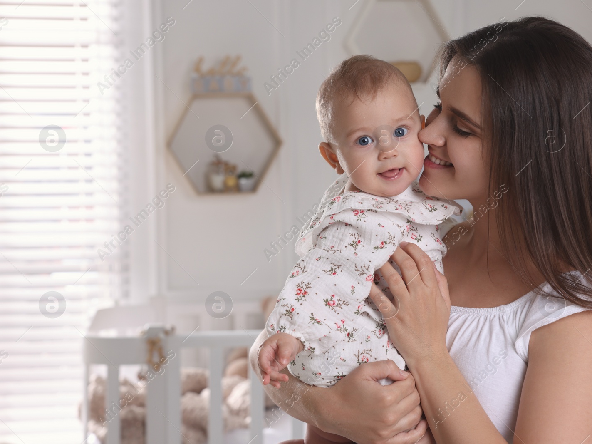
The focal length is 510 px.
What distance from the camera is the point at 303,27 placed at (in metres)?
2.85

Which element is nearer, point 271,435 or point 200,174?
point 271,435

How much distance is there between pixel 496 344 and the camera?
948mm

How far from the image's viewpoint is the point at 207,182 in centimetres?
294

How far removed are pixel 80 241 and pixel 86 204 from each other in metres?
0.21

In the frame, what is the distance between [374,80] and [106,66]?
227 cm

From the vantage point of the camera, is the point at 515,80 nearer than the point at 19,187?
Yes

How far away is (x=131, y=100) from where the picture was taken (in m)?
2.88

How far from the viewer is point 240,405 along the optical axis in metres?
2.16

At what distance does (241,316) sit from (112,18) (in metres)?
1.82

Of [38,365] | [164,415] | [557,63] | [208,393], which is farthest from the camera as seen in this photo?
[38,365]

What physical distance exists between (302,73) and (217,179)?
0.77 metres

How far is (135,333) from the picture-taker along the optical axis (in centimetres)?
288

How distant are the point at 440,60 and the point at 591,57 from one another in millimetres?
337

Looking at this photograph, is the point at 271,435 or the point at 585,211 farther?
the point at 271,435

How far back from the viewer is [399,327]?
0.97 m

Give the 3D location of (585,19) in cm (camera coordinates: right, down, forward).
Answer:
(136, -95, 237)

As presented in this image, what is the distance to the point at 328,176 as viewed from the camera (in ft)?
9.53

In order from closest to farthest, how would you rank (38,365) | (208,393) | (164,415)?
(164,415) → (208,393) → (38,365)

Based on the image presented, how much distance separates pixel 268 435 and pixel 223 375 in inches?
18.3

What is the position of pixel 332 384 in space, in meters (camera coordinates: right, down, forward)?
(0.07, 0.33, 1.02)

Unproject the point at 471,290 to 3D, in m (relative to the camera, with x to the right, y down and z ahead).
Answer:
(0.37, 0.15, 1.08)

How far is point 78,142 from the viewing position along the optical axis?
110 inches
